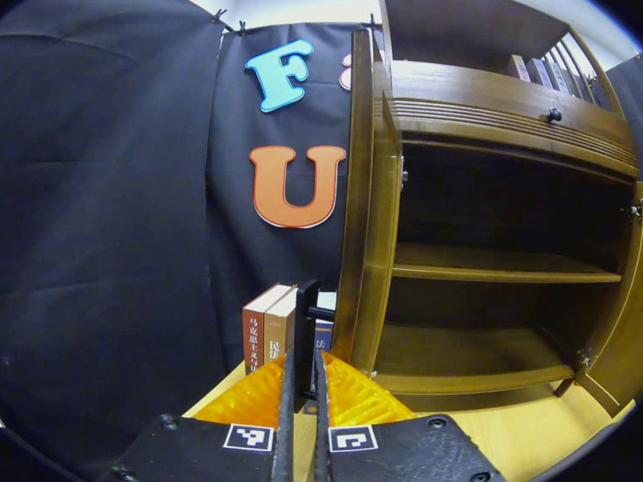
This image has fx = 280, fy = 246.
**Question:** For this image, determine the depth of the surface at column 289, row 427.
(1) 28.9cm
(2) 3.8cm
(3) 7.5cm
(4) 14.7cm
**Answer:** (3)

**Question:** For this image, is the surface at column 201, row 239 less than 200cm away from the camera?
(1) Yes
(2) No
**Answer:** (1)

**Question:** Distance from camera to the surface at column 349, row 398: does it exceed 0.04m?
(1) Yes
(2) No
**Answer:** (1)

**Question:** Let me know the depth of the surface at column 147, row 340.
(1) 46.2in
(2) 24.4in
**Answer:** (2)

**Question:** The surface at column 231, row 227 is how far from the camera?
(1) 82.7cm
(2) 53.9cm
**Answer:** (1)

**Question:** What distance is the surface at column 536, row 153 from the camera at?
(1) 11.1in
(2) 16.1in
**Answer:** (1)

